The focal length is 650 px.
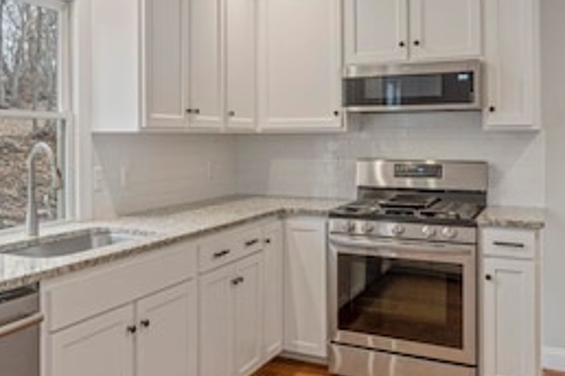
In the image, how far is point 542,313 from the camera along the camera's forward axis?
12.0ft

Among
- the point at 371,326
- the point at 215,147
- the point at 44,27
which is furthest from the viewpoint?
the point at 215,147

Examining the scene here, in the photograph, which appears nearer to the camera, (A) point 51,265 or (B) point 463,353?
(A) point 51,265

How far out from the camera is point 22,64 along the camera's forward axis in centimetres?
282

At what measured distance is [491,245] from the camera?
11.0 ft

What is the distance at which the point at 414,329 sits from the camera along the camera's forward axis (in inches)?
137

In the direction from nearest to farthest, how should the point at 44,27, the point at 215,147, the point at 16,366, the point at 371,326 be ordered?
the point at 16,366 < the point at 44,27 < the point at 371,326 < the point at 215,147

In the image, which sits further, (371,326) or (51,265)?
(371,326)

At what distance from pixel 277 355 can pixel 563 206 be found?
5.94ft

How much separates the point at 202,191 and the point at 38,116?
1.42 meters

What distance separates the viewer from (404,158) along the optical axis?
4082 mm

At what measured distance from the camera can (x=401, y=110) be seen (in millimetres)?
3722

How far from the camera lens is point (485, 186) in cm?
389

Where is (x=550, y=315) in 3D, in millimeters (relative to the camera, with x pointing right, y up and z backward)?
(1496, -720, -3872)

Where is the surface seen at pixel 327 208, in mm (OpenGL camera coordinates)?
(241, -115, -3780)

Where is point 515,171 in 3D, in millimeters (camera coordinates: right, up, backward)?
(1314, 101, -3875)

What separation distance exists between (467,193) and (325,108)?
97cm

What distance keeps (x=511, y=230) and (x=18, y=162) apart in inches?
93.6

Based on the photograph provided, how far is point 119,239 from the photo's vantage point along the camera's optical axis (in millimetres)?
2760

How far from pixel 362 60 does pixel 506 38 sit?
30.5 inches

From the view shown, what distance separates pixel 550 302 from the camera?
3.87 meters

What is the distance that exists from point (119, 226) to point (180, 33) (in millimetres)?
1072

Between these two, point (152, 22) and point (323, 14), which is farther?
point (323, 14)
